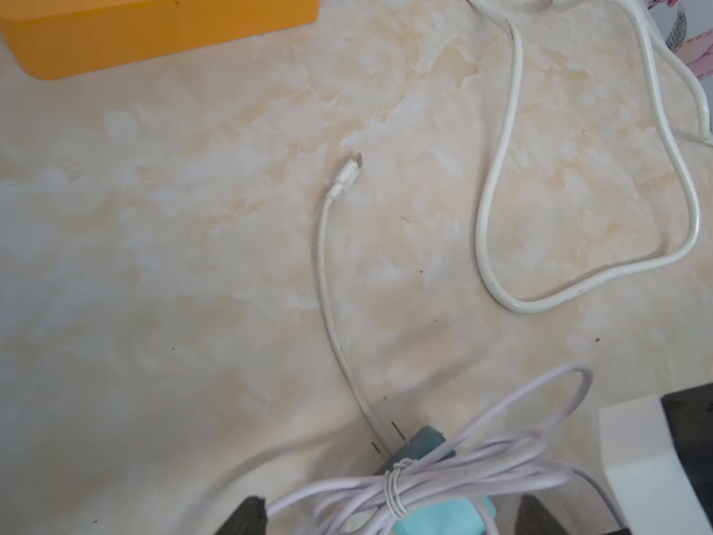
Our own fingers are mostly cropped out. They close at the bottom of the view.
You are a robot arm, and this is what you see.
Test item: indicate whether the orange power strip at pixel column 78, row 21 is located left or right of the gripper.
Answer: left
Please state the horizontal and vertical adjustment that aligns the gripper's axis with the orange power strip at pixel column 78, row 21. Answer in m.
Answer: 0.14 metres to the left, 0.12 metres up
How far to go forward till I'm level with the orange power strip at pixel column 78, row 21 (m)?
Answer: 0.14 metres
